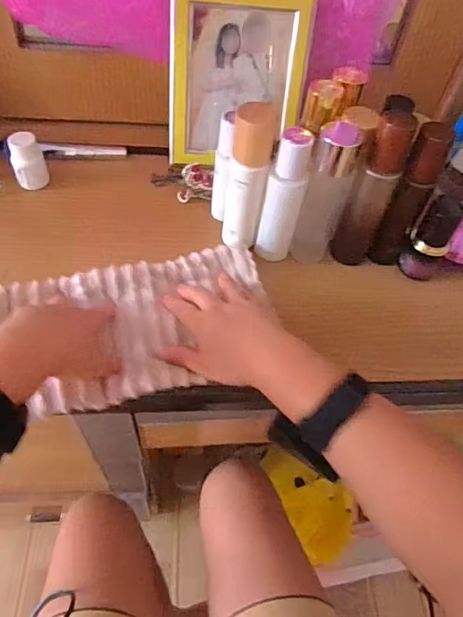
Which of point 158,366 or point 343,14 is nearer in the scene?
point 158,366

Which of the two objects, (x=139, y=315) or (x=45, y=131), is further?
(x=45, y=131)

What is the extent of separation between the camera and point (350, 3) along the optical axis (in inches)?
20.55

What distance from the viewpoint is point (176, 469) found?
3.423 feet

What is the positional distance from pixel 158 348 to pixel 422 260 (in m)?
0.319

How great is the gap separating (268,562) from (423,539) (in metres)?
0.324

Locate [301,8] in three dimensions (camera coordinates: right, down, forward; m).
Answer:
(0.083, -0.357, 0.522)

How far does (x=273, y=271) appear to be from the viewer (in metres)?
0.551

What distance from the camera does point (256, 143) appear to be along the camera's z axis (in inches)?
17.27

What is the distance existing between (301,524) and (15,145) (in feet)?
2.585

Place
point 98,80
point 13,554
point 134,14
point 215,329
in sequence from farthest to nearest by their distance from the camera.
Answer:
point 13,554, point 98,80, point 134,14, point 215,329

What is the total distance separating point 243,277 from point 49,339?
23.4 cm

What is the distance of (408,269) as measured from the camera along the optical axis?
1.813 ft

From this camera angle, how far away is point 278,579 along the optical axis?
570mm

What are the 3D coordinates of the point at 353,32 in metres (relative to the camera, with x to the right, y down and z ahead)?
(0.148, -0.336, 0.538)

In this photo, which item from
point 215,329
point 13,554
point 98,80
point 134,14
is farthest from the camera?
point 13,554

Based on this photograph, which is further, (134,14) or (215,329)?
(134,14)

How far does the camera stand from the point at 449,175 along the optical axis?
0.623 m

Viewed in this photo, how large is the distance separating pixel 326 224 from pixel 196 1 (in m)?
0.299

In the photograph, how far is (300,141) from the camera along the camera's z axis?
430 millimetres

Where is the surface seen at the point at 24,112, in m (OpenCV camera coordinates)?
(-0.280, -0.267, 0.609)

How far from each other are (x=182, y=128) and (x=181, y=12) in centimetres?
13.3

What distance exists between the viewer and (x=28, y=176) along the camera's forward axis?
0.562 m
